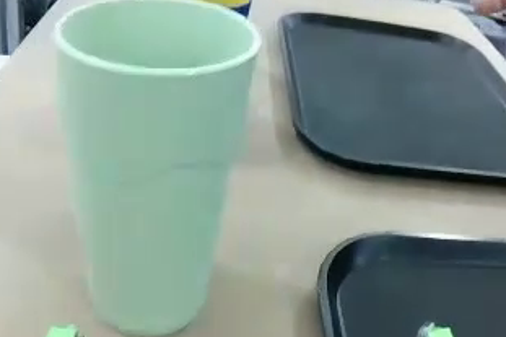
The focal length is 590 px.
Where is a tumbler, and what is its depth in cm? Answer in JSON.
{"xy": [157, 160], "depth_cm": 23.0}
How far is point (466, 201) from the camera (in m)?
0.449
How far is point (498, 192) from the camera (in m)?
0.464
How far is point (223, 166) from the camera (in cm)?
25.5
